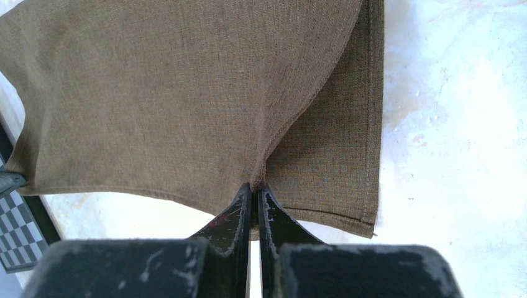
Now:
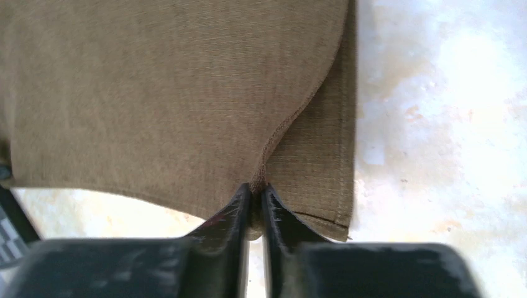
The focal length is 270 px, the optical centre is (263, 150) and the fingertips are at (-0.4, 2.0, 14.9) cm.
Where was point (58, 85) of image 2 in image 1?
[99, 94]
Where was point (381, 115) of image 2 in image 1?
[391, 141]
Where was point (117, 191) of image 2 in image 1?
[149, 193]
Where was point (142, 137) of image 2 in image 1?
[177, 141]
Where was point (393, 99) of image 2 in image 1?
[402, 128]
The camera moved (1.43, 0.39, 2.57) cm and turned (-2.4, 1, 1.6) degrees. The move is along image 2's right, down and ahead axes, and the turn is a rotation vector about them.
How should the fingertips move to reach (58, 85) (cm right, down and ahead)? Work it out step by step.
Same point in image 1: (99, 94)
Lens distortion: small
Without the rotation = (99, 94) rotated by (2.4, -1, -1.6) degrees = (89, 86)
Parallax in x = 89 - 58 = 31 px
Pixels from centre = 89 - 263 = -174 px
Depth = (focal length × move right - pixels from centre × move ahead) / parallax = (270 × 1.43 - (-174) × 2.57) / 31 = (386.1 - (-447.18)) / 31 = 833.28 / 31 = 26.9 cm
Right of the camera ≈ -20.8 cm
Down from the camera ≈ -6.6 cm
From the fingertips = (right, down, depth) - fingertips = (-20.8, -6.6, 26.9) - (-0.4, 2.0, 14.9) = (-20.4, -8.6, 12.0) cm
Would closing now pinch that exact spot? no
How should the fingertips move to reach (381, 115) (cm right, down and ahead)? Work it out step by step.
Same point in image 1: (391, 141)
Lens distortion: small
Without the rotation = (391, 141) rotated by (2.4, -1, -1.6) degrees = (385, 126)
Parallax in y = 126 - 115 = 11 px
Pixels from centre = 126 - 150 = -24 px
Depth = (focal length × move down - pixels from centre × move ahead) / parallax = (270 × 0.39 - (-24) × 2.57) / 11 = (105.3 - (-61.68)) / 11 = 166.98 / 11 = 15.2 cm
Right of the camera = (x - centre x) × depth / focal length = (381 - 263) × 15.2 / 270 = 6.6 cm
Down from the camera = (y - centre y) × depth / focal length = (115 - 150) × 15.2 / 270 = -2.0 cm
From the fingertips = (right, down, depth) - fingertips = (6.6, -2.0, 15.2) - (-0.4, 2.0, 14.9) = (7.0, -4.0, 0.3) cm
Would closing now pinch that exact spot? no
